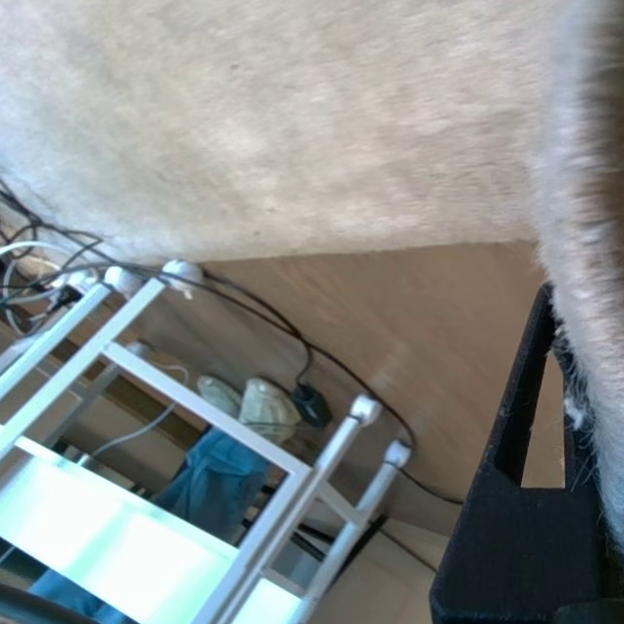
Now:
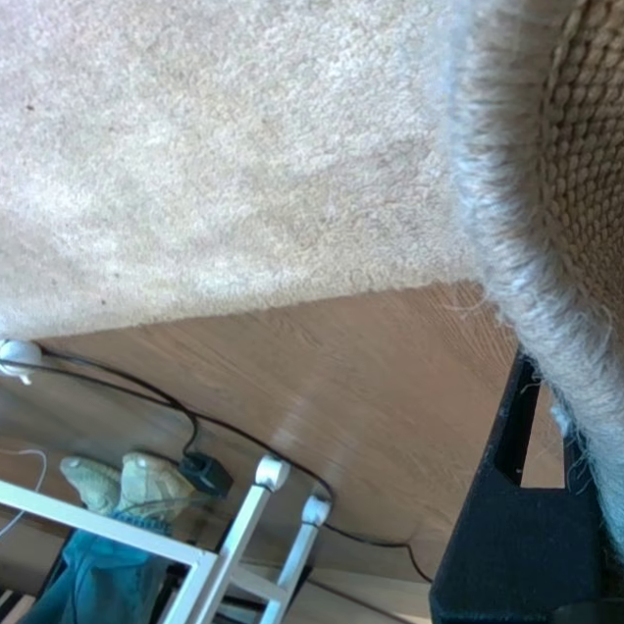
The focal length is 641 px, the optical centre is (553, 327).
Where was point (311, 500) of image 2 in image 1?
[395, 444]
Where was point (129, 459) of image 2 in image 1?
[251, 383]
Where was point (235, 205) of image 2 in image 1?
[369, 157]
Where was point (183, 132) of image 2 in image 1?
[339, 93]
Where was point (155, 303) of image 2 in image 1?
[296, 237]
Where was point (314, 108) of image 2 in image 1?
[438, 80]
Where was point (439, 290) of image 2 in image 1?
[520, 247]
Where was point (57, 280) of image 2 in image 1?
[226, 210]
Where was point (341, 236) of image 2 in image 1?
[447, 191]
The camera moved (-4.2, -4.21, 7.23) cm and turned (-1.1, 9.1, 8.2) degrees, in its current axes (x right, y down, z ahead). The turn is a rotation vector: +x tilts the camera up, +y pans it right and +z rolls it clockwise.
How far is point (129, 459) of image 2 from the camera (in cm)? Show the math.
In image 1: (251, 383)
Lens distortion: small
Without the rotation = (251, 383) rotated by (1.1, -9.1, -8.2) degrees = (128, 429)
Disparity in y = 429 - 459 = -30 px
Pixels from centre = 429 - 327 = 102 px
Depth = (focal length × move down - pixels from centre × move ahead) / disparity = (641 × (-4.21) - 102 × 7.23) / (-30) = (-2698.61 - 737.46) / (-30) = -3436.07 / (-30) = 114.5 cm
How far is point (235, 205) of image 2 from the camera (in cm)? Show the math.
In image 1: (369, 157)
Lens distortion: small
Without the rotation = (369, 157) rotated by (1.1, -9.1, -8.2) degrees = (226, 170)
Disparity in y = 170 - 205 = -35 px
Pixels from centre = 170 - 327 = -157 px
Depth = (focal length × move down - pixels from centre × move ahead) / disparity = (641 × (-4.21) - (-157) × 7.23) / (-35) = (-2698.61 - (-1135.11)) / (-35) = -1563.5 / (-35) = 44.7 cm
